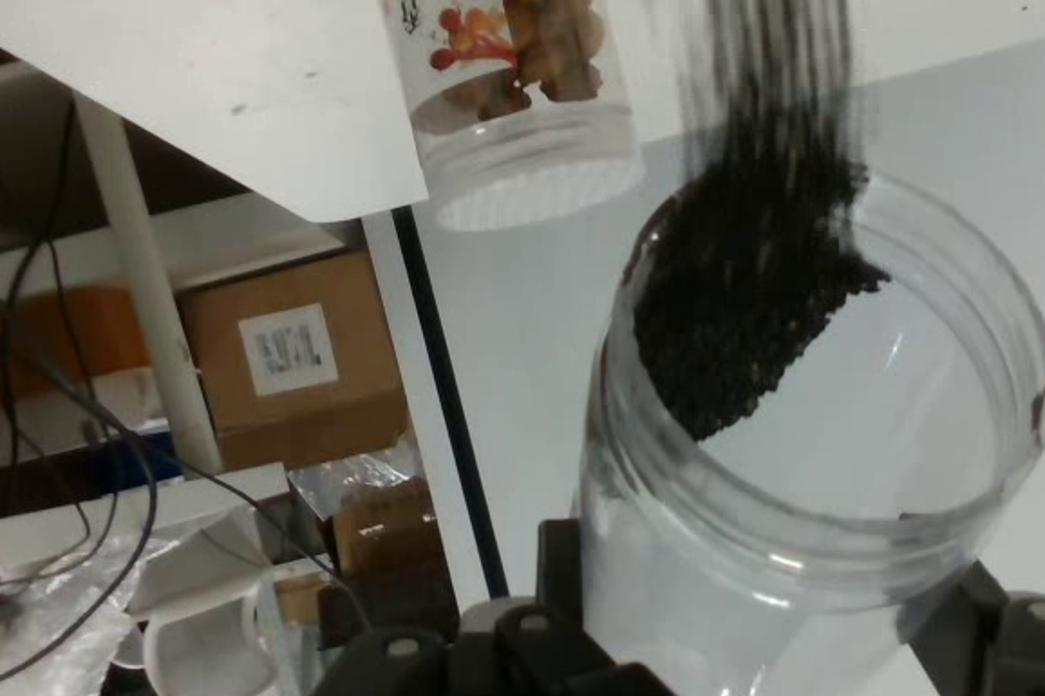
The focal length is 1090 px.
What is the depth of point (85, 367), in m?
1.171
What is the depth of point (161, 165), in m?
1.236
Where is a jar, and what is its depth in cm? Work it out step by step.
Location: (512, 82)
Opposite edges: (413, 121), (620, 76)
Span in pixels = sqrt((620 - 413)**2 + (121 - 76)**2) = 212 px
Physical span ~ 6.0 cm
Distance = focal length * physical span / span in pixels = 1090 * 6.0 / 212 = 30.8 cm
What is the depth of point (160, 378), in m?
1.109
